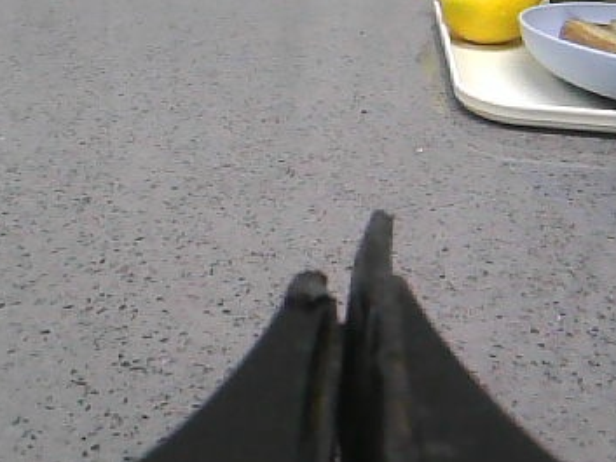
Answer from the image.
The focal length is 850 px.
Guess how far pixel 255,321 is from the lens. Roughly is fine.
Measured from the camera, pixel 255,321 is 28 cm away.
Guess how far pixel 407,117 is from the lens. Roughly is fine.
Measured from the camera, pixel 407,117 is 45 cm away.
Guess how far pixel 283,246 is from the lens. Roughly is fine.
Measured from the camera, pixel 283,246 is 32 cm away.
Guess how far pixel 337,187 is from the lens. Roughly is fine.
Measured from the camera, pixel 337,187 is 37 cm away.
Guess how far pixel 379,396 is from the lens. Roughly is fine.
Measured from the camera, pixel 379,396 is 9 cm away.
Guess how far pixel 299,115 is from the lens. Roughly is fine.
Measured from the camera, pixel 299,115 is 44 cm away.
